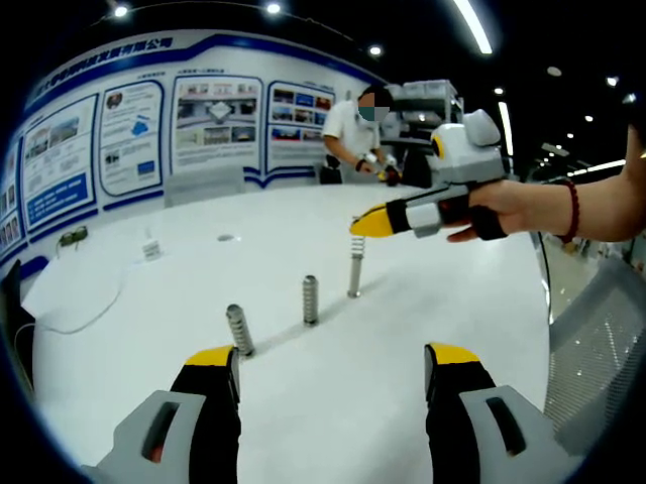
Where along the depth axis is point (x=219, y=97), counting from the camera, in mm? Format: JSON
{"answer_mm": 1508}
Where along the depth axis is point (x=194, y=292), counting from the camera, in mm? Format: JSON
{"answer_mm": 254}
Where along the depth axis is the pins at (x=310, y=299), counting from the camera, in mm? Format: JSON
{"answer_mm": 210}
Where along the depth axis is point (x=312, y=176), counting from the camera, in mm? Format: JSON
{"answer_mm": 2624}
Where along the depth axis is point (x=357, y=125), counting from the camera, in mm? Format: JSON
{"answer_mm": 1303}
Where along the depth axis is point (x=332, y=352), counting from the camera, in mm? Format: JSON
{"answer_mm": 188}
